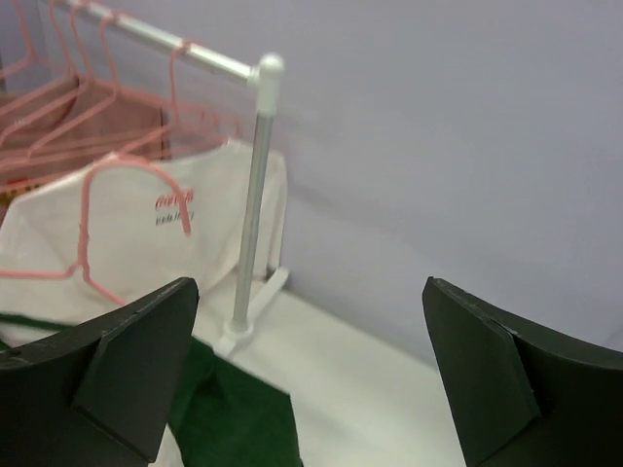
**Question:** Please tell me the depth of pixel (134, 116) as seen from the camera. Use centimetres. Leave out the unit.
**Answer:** 70.7

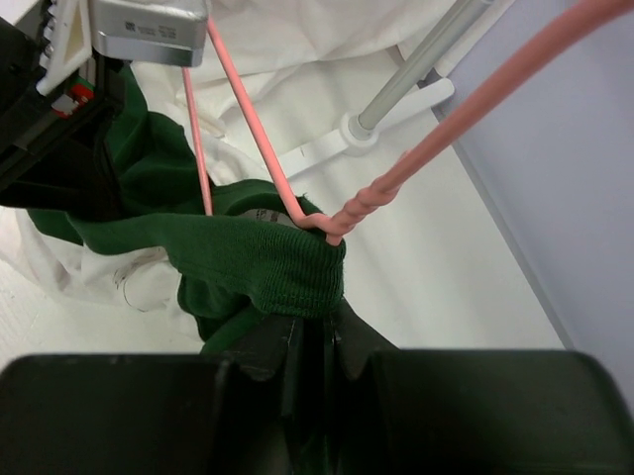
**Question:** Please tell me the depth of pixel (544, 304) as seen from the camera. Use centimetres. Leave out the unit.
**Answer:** 61.5

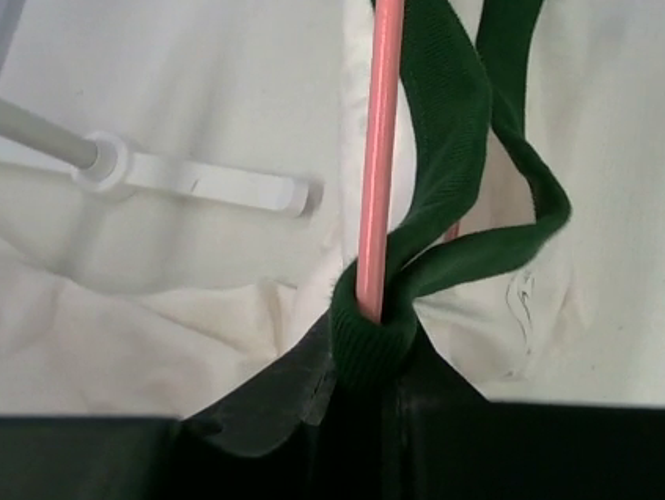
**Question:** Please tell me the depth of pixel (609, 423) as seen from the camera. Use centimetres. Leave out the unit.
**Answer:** 3.2

